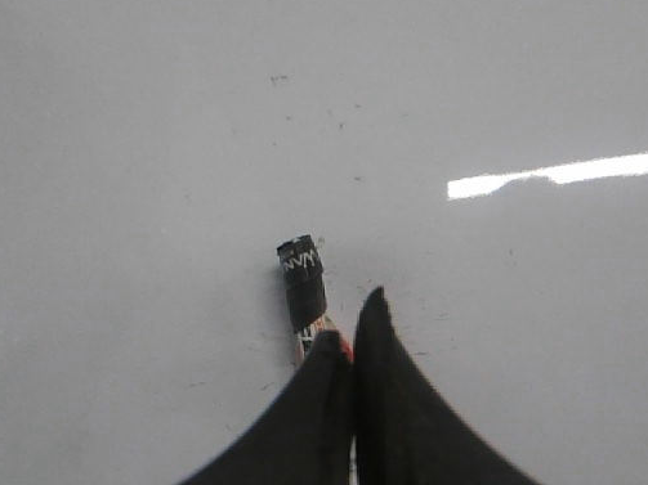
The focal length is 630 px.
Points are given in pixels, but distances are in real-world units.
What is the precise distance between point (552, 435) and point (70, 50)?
0.33 m

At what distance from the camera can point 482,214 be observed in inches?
12.89

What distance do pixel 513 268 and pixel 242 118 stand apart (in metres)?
0.16

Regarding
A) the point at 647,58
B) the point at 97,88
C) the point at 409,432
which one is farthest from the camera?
the point at 97,88

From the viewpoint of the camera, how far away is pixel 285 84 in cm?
33.6

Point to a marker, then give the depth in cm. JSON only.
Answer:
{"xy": [304, 286], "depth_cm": 31.2}

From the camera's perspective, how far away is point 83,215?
0.35m

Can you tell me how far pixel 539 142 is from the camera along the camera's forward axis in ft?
1.05

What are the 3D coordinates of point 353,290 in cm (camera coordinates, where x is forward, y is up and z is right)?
(33.8, -2.6, 1.6)

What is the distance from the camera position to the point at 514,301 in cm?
32.8

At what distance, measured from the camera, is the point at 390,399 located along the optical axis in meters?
0.09

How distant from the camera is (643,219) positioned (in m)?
0.32

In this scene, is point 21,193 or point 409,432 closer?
point 409,432

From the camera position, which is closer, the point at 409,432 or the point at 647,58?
the point at 409,432

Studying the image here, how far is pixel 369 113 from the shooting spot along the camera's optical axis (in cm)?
33.1

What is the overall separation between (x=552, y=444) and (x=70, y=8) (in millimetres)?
347

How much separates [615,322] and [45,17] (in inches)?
13.51

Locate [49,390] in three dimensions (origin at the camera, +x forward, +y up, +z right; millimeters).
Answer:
(363, -82, -152)
